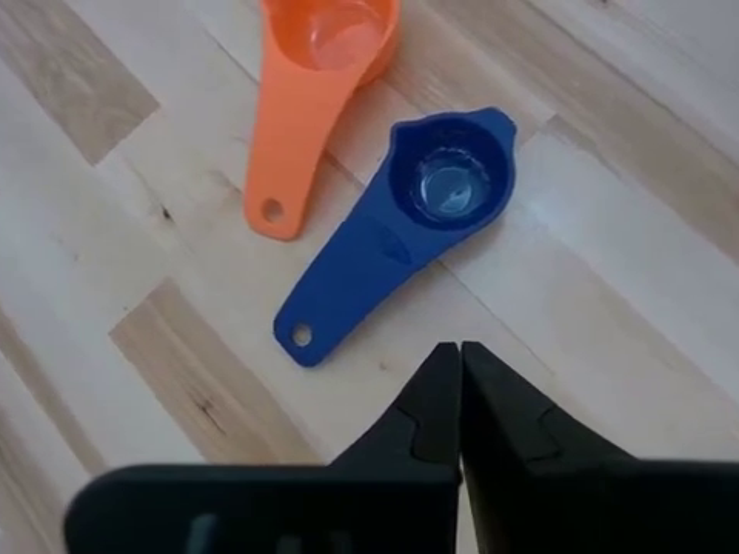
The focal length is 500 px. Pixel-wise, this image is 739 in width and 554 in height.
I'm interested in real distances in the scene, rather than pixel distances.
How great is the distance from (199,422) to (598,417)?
0.168m

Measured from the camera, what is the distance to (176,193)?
249 millimetres

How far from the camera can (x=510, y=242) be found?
0.704 feet

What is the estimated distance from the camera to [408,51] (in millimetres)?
242

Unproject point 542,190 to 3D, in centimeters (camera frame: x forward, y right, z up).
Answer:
(21.6, 7.7, 3.8)

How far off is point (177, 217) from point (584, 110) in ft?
0.642

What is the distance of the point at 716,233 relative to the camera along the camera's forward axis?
0.653 feet

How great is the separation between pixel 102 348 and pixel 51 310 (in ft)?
0.111

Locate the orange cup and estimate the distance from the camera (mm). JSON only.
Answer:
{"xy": [319, 93], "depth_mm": 211}

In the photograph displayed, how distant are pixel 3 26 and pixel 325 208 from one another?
21.5 cm

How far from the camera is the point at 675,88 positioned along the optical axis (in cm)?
21.4

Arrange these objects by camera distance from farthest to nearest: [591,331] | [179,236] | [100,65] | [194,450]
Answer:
[100,65]
[179,236]
[194,450]
[591,331]

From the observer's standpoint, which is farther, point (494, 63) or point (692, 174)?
point (494, 63)

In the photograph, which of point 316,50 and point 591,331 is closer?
point 591,331

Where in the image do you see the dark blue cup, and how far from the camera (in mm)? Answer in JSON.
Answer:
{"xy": [402, 223], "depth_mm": 203}

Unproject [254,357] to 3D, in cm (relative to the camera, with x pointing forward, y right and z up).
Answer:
(22.5, -5.0, -3.6)

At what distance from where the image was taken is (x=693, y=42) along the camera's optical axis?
0.710 feet

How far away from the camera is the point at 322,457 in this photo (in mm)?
211

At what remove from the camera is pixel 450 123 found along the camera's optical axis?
0.210 m
